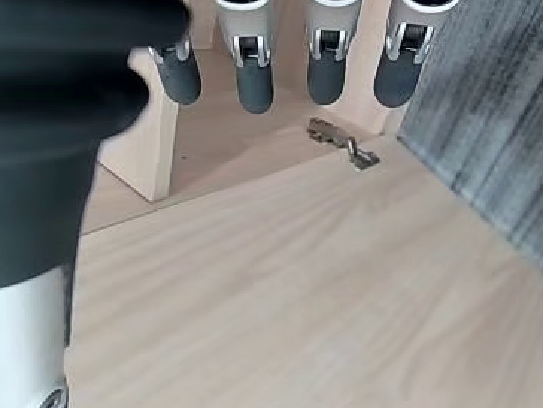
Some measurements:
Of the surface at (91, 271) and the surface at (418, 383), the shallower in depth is the surface at (91, 271).
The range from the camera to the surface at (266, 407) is 30.1 cm.
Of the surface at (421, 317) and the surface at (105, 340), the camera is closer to the surface at (105, 340).
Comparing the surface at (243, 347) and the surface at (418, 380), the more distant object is the surface at (418, 380).
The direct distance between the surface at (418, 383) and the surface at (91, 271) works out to 26.2 cm.
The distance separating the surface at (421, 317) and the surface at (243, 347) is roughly 18.4 cm.
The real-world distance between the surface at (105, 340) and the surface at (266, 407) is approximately 11.1 cm.
